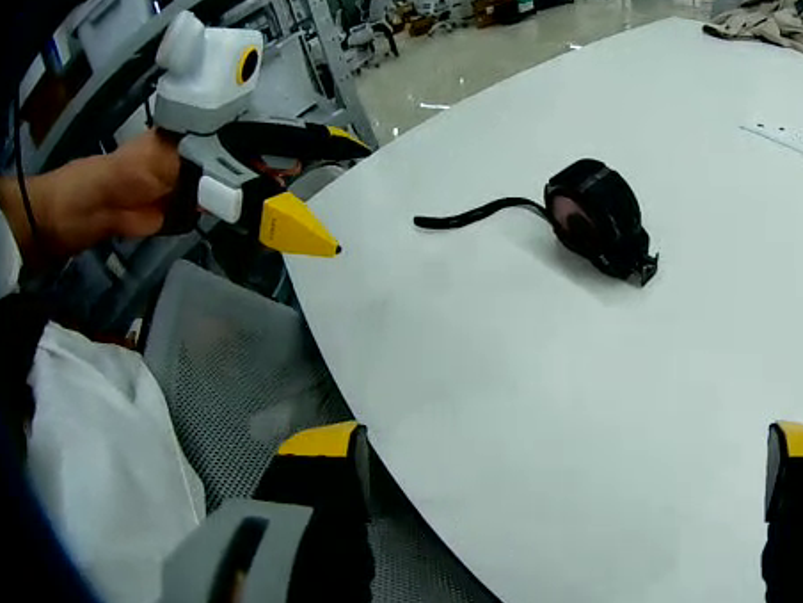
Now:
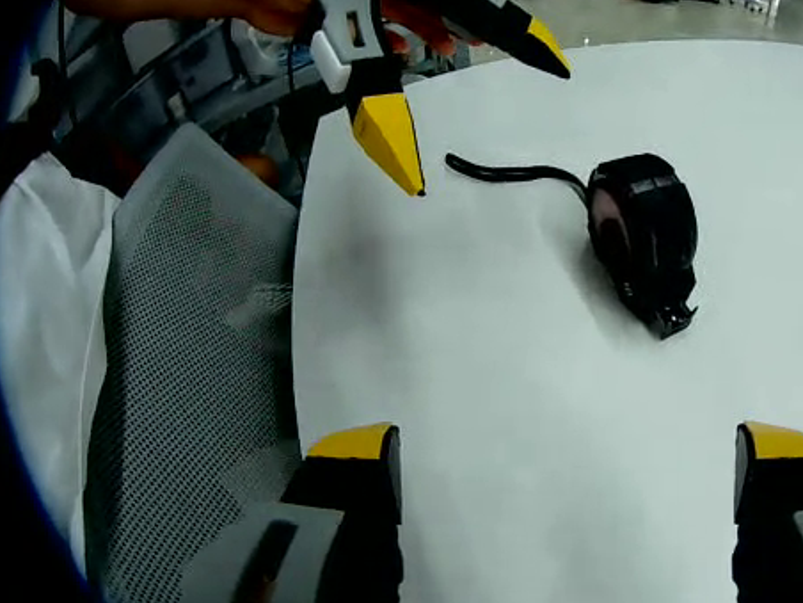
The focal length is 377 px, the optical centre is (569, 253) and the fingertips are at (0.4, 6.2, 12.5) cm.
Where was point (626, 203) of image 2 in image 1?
[581, 198]
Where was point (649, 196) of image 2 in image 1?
[595, 188]
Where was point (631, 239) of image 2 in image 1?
[595, 222]
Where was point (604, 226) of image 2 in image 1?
[570, 222]
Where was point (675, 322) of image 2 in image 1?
[647, 269]
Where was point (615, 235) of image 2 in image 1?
[581, 224]
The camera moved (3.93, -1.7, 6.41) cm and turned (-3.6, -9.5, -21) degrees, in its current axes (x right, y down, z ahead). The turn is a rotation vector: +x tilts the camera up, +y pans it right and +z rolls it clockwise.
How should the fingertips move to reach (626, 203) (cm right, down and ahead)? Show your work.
Same point in image 1: (581, 198)
Lens distortion: small
Corrected for the turn = (581, 198) rotated by (3.6, 9.5, 21) degrees = (668, 192)
Shift in x = 668 - 626 = 42 px
Pixels from centre = 668 - 569 = 99 px
Depth = (focal length * move right - pixels from centre * move ahead) / shift = (377 * 3.93 - 99 * 6.41) / 42 = (1481.61 - 634.59) / 42 = 847.02 / 42 = 20.2 cm
Right of the camera = (x - centre x) * depth / focal length = (626 - 569) * 20.2 / 377 = 3.1 cm
Down from the camera = (y - centre y) * depth / focal length = (203 - 253) * 20.2 / 377 = -2.7 cm
Offset = (right, down, depth) - fingertips = (3.1, -2.7, 20.2) - (0.4, 6.2, 12.5) = (2.7, -8.9, 7.7) cm
Between the fingers? no
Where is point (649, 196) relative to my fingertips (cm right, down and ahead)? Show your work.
Same point in image 1: (595, 188)
Lens distortion: small
Corrected for the turn = (595, 188) rotated by (3.6, 9.5, 21) degrees = (686, 187)
Shift in x = 686 - 649 = 37 px
Pixels from centre = 686 - 569 = 117 px
Depth = (focal length * move right - pixels from centre * move ahead) / shift = (377 * 3.93 - 117 * 6.41) / 37 = (1481.61 - 749.97) / 37 = 731.64 / 37 = 19.8 cm
Right of the camera = (x - centre x) * depth / focal length = (649 - 569) * 19.8 / 377 = 4.2 cm
Down from the camera = (y - centre y) * depth / focal length = (196 - 253) * 19.8 / 377 = -3.0 cm
Offset = (right, down, depth) - fingertips = (4.2, -3.0, 19.8) - (0.4, 6.2, 12.5) = (3.8, -9.2, 7.3) cm
Between the fingers? no
